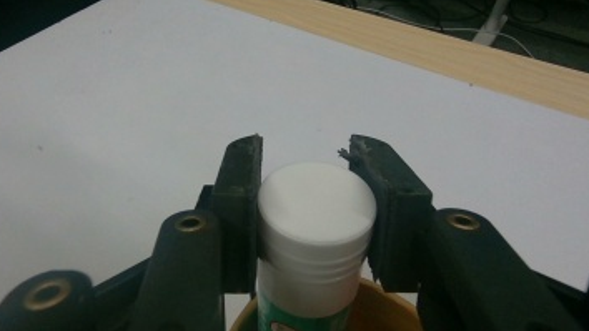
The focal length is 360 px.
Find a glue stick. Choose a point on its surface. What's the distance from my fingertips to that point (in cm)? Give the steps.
Where the fingertips would meet: at (302, 164), depth ~ 11.2 cm
Glue stick: at (315, 198), depth ~ 8.3 cm
Ahead = object depth - fingertip depth = 8.3 - 11.2 = -2.9 cm
Right of the fingertips ~ 0.1 cm
Down from the fingertips ~ 0.6 cm
Total distance = sqrt(ahead**2 + right**2 + down**2) = sqrt((-2.9)**2 + 0.1**2 + 0.6**2) = 3.0 cm
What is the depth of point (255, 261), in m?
0.078
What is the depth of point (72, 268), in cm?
20.3
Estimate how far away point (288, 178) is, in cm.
8.8
